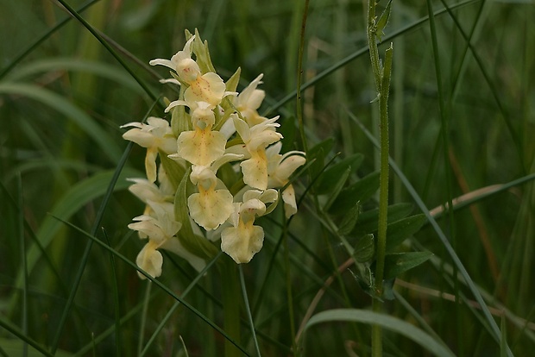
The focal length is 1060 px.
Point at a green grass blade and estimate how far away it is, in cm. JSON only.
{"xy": [439, 234], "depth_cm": 26.8}
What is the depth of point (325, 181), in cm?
29.0
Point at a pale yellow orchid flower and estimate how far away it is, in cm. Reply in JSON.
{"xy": [245, 226], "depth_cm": 26.5}
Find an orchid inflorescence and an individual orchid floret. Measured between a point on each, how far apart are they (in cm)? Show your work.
Orchid inflorescence: at (208, 167), depth ≈ 25.9 cm
Individual orchid floret: at (195, 78), depth ≈ 26.5 cm
Gap across the image ≈ 2.3 cm
Depth gap = 26.5 - 25.9 = 0.6 cm
Total distance = sqrt(gap across the image^2 + depth gap^2) = sqrt(2.3^2 + 0.6^2) = 2.4 cm
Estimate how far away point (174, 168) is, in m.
0.273
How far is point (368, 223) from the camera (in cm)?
28.0
